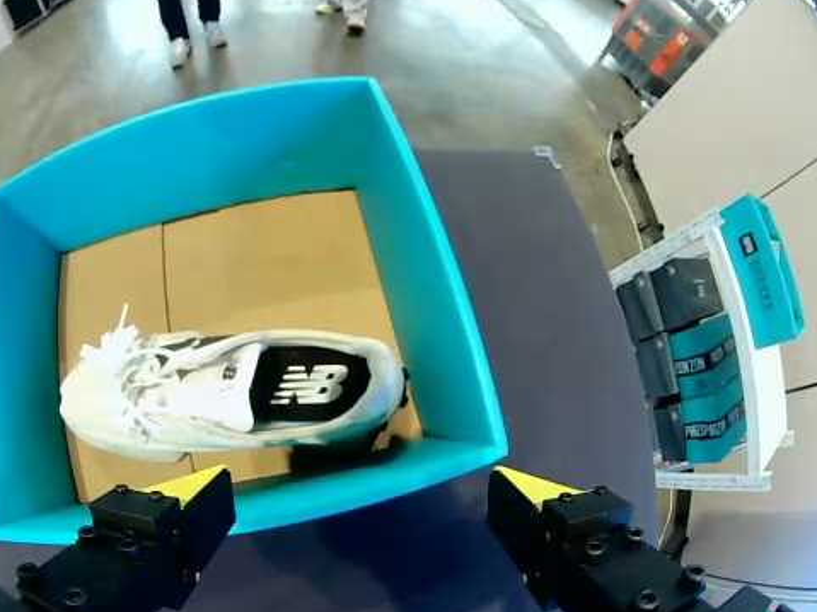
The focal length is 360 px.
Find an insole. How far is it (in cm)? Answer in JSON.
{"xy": [302, 384], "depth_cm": 21.4}
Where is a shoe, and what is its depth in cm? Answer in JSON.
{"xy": [166, 396], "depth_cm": 20.4}
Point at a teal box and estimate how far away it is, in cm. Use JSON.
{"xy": [205, 154], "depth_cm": 26.3}
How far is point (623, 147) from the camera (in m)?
1.59
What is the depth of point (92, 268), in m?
0.30
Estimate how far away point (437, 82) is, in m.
1.52
